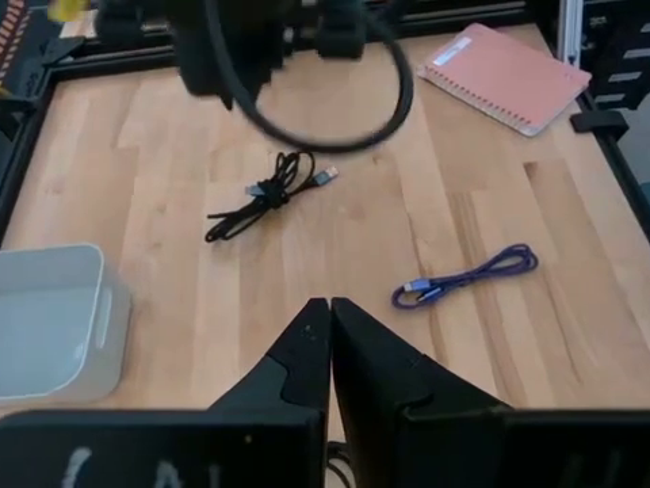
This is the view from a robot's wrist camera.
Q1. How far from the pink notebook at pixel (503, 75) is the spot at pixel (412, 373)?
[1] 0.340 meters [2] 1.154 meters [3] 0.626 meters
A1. [3] 0.626 meters

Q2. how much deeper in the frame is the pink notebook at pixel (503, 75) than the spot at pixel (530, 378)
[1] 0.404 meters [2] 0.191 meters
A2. [2] 0.191 meters

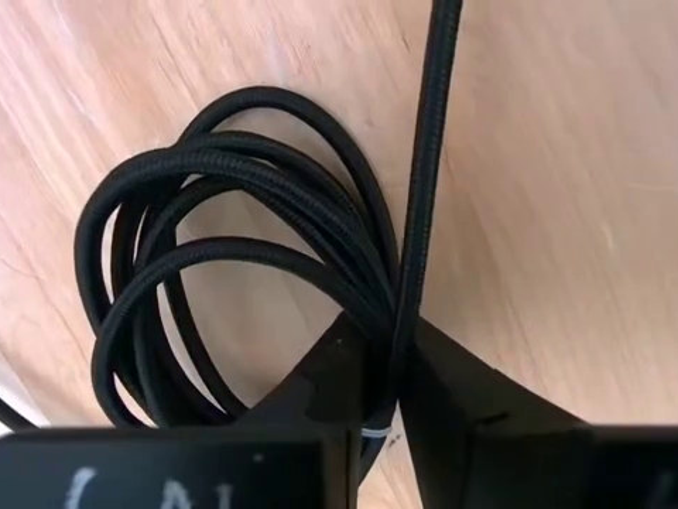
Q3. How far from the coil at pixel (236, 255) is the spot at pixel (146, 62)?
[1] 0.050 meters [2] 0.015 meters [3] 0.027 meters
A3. [1] 0.050 meters

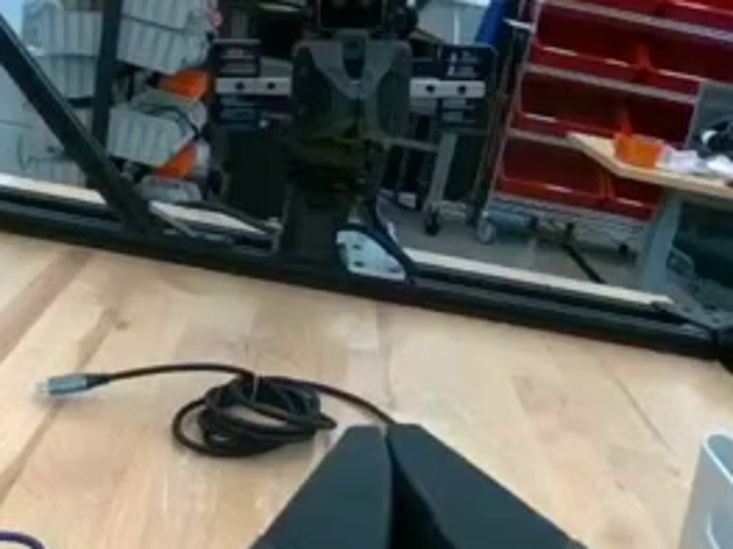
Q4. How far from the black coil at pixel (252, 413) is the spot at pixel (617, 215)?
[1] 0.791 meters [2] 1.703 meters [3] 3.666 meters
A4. [3] 3.666 meters

